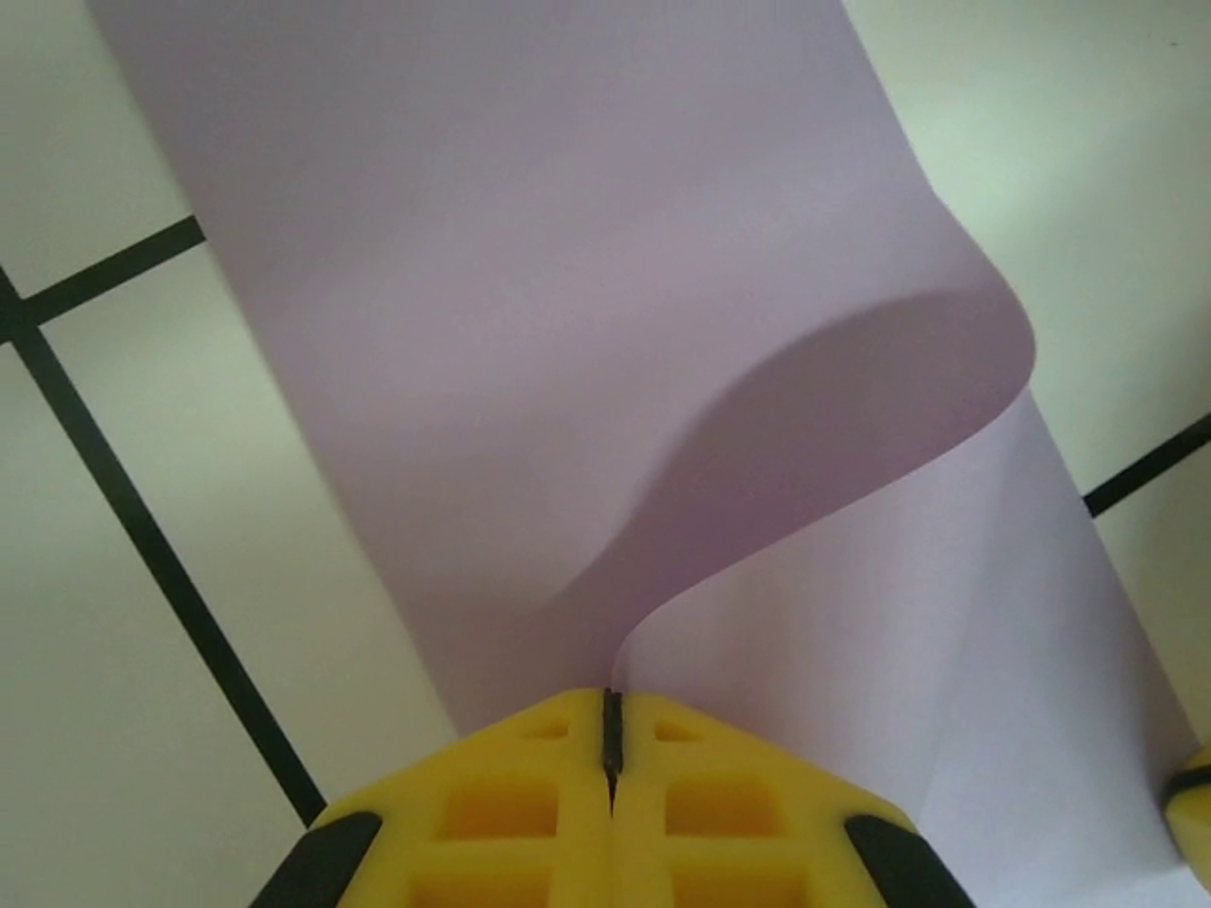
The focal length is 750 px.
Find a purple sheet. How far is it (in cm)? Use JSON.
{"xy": [646, 354], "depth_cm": 10.8}
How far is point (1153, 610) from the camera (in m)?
0.117
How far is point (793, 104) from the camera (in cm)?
11.2
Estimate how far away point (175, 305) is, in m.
0.101
